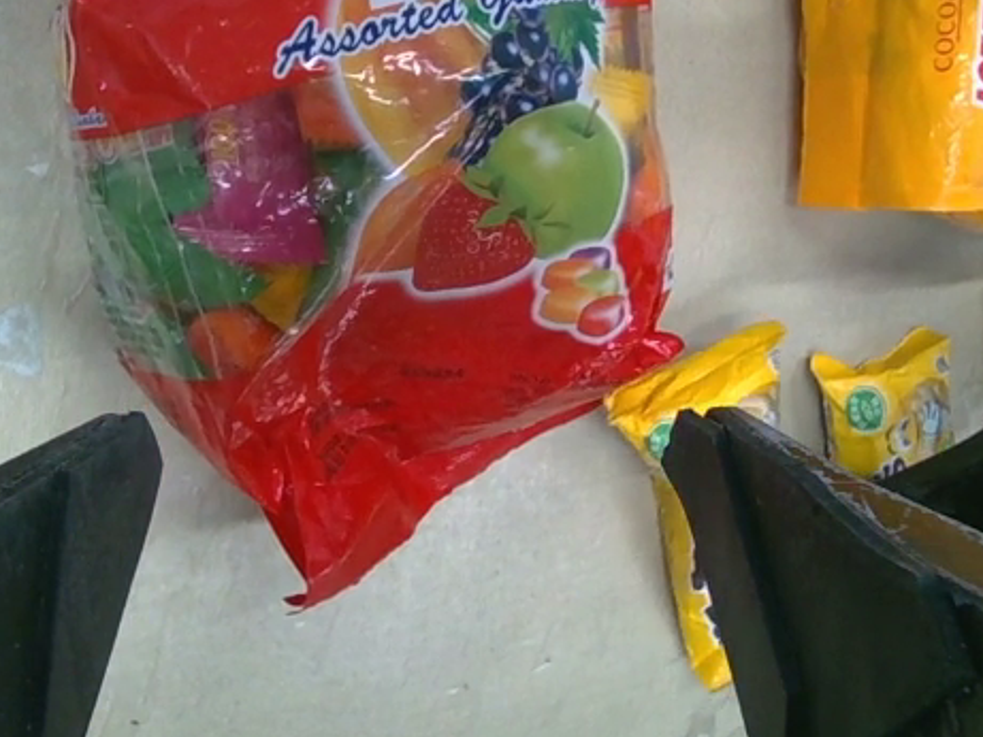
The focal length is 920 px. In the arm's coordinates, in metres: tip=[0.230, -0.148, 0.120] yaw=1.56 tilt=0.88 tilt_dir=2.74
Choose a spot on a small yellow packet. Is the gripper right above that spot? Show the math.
Small yellow packet: pixel (885, 399)
Spot straight below the gripper: (318, 378)
Error right in the picture ≈ 0.212 m
Error up in the picture ≈ -0.025 m
Picture right, in the arm's axes = (cos(yaw), sin(yaw)) = (cos(1.56), sin(1.56)) = (0.011, 1.000)
Picture up, in the arm's axes = (-sin(yaw), cos(yaw)) = (-1.000, 0.011)
Move = error right * picture right + error up * picture up = 0.212 * (0.011, 1.000) + (-0.025) * (-1.000, 0.011) = (0.027, 0.212) m
Target = tip + move = (0.230, -0.148) + (0.027, 0.212) = (0.257, 0.064) m
Distance to move = sqrt(0.027^2 + 0.212^2) = 0.214 m
Lined up (within 0.02 m)? 0.214 >= 0.02, so no
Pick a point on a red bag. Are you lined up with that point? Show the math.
Red bag: pixel (378, 192)
Spot straight below the gripper: (318, 378)
Error right in the picture ≈ 0.003 m
Error up in the picture ≈ 0.040 m
Picture right, in the arm's axes = (cos(yaw), sin(yaw)) = (cos(1.56), sin(1.56)) = (0.011, 1.000)
Picture up, in the arm's axes = (-sin(yaw), cos(yaw)) = (-1.000, 0.011)
Move = error right * picture right + error up * picture up = 0.003 * (0.011, 1.000) + 0.040 * (-1.000, 0.011) = (-0.040, 0.003) m
Target = tip + move = (0.230, -0.148) + (-0.040, 0.003) = (0.190, -0.145) m
Distance to move = sqrt((-0.040)^2 + 0.003^2) = 0.040 m
Lined up (within 0.02 m)? 0.040 >= 0.02, so no
